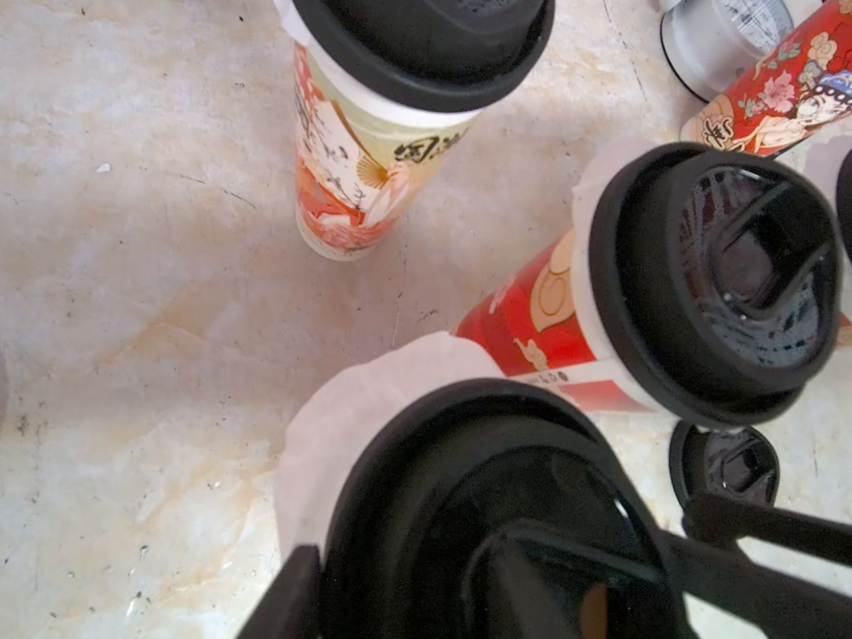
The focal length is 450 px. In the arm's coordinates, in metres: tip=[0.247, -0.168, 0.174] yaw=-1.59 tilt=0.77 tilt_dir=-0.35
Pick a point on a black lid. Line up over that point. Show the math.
Black lid: at (423, 1)
Going straight down, the gripper lands at: (402, 567)
Error right in the image ≈ 0.003 m
Error up in the image ≈ 0.125 m
Image right, in the arm's axes = (cos(yaw), sin(yaw)) = (cos(-1.59), sin(-1.59)) = (-0.019, -1.000)
Image up, in the arm's axes = (-sin(yaw), cos(yaw)) = (1.000, -0.019)
Move = error right × image right + error up × image up = 0.003 × (-0.019, -1.000) + 0.125 × (1.000, -0.019) = (0.125, -0.005) m
Target = tip + move = (0.247, -0.168) + (0.125, -0.005) = (0.372, -0.173) m
Length of the move = √(0.125² + (-0.005)²) = 0.125 m
Lined up before moving (within 0.02 m)? 0.125 ≥ 0.02, so no
